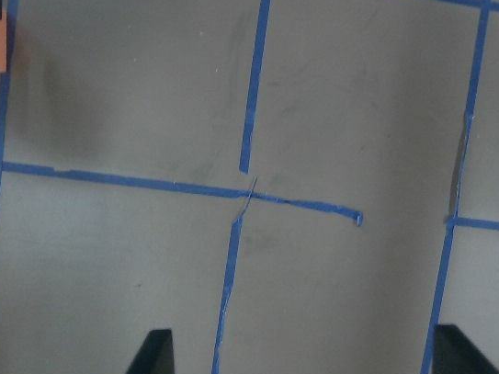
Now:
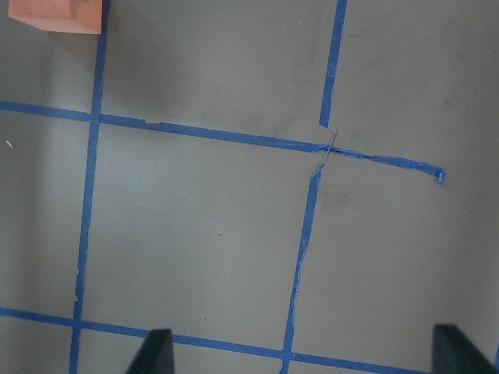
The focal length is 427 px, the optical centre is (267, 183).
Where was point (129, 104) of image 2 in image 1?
[35, 150]
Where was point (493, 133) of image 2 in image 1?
[405, 177]
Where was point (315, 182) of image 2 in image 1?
[237, 228]
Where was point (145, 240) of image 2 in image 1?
[56, 294]
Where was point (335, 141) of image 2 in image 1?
[256, 187]
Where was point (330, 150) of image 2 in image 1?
[251, 195]
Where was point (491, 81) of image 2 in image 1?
[402, 127]
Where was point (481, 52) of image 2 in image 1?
[392, 101]
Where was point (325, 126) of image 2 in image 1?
[245, 172]
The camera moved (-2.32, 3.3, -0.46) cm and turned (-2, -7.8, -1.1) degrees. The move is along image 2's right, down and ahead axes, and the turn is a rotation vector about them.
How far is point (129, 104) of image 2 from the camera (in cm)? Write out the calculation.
Same point in image 1: (35, 150)
Lens distortion: small
Corrected for the turn = (35, 150) rotated by (2, 7.8, 1.1) degrees = (106, 134)
Parallax in y = 134 - 104 = 30 px
Pixels from centre = 134 - 183 = -49 px
Depth = (focal length * move down - pixels from centre * move ahead) / parallax = (427 * 3.3 - (-49) * (-0.46)) / 30 = (1409.1 - 22.54) / 30 = 1386.56 / 30 = 46.2 cm
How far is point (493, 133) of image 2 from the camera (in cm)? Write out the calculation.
Same point in image 1: (405, 177)
Lens distortion: small
Corrected for the turn = (405, 177) rotated by (2, 7.8, 1.1) degrees = (473, 165)
Parallax in y = 165 - 133 = 32 px
Pixels from centre = 165 - 183 = -18 px
Depth = (focal length * move down - pixels from centre * move ahead) / parallax = (427 * 3.3 - (-18) * (-0.46)) / 32 = (1409.1 - 8.28) / 32 = 1400.82 / 32 = 43.8 cm
